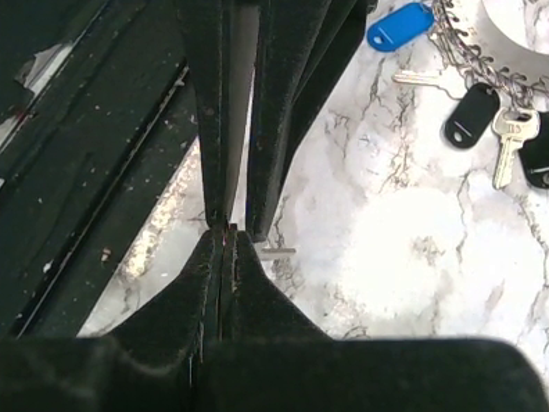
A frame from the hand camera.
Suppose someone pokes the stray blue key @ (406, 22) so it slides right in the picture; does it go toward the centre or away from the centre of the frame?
away from the centre
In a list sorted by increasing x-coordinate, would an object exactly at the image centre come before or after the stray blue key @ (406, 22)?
before
